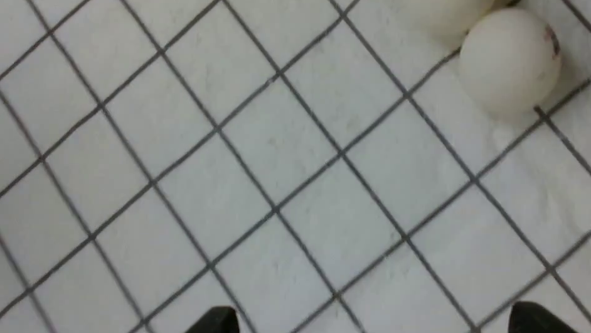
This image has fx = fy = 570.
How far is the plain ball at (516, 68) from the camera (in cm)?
24.8
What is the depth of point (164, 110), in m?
0.299
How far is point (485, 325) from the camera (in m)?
0.261
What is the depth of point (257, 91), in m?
0.290
